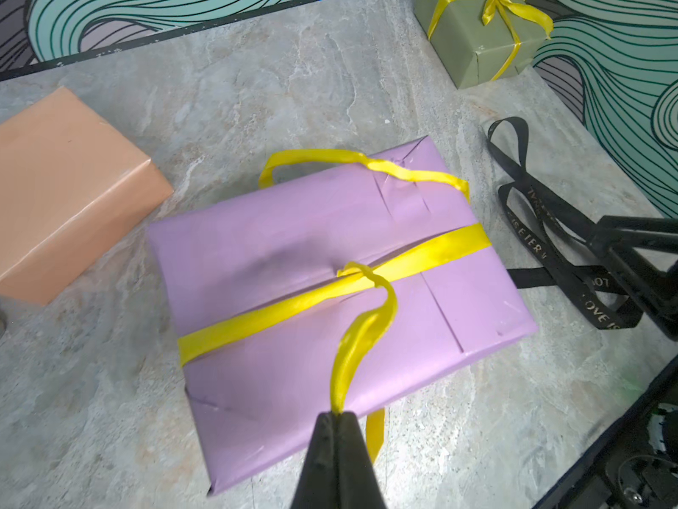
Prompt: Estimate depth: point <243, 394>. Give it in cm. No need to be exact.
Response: 17 centimeters

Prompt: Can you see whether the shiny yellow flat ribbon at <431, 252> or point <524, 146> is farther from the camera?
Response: point <524, 146>

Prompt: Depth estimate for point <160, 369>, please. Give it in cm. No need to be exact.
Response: 28 centimeters

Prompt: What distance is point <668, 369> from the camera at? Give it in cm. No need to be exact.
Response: 37 centimeters

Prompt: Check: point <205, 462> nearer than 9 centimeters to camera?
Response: no

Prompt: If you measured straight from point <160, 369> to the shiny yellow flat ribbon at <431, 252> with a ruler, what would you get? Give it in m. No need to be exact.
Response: 0.27 meters

